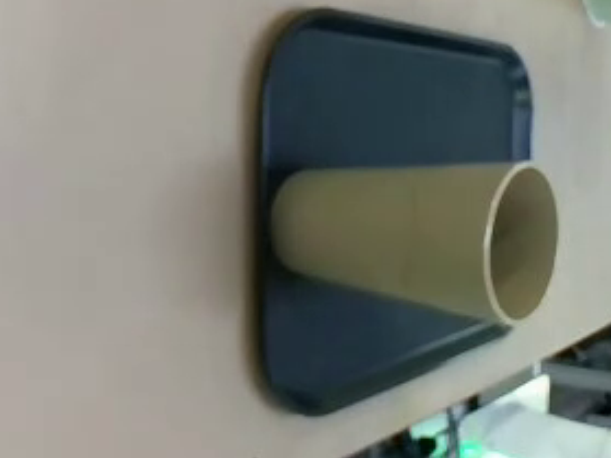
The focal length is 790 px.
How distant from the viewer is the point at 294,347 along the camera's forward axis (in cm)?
51.3

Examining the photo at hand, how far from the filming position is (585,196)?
0.839 metres

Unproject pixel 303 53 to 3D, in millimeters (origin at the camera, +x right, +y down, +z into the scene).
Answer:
(-3, -110, 496)

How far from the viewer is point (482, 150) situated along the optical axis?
0.662 m

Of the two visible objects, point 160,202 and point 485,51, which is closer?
point 160,202

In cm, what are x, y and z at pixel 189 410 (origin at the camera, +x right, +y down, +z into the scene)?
(-6.9, 10.5, 45.2)

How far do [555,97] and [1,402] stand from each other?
0.607 m

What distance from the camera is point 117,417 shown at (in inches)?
16.37

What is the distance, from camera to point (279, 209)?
1.571ft

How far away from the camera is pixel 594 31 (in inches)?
32.65

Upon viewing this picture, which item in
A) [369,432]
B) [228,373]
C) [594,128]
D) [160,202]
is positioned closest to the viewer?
[160,202]

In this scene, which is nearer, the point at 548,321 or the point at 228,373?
the point at 228,373

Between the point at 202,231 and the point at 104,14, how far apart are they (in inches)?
5.23

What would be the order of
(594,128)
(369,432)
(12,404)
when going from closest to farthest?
(12,404) < (369,432) < (594,128)

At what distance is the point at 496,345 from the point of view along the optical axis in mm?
711

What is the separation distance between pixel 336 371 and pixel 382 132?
171mm

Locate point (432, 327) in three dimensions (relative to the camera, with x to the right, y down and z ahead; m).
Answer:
(0.100, 0.080, 0.630)

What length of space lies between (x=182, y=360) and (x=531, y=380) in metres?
0.771

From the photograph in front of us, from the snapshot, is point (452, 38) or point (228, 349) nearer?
point (228, 349)

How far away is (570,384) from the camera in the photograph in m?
2.469

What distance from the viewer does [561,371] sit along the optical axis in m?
2.462

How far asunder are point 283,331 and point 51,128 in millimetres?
204

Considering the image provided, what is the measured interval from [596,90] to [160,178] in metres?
0.599
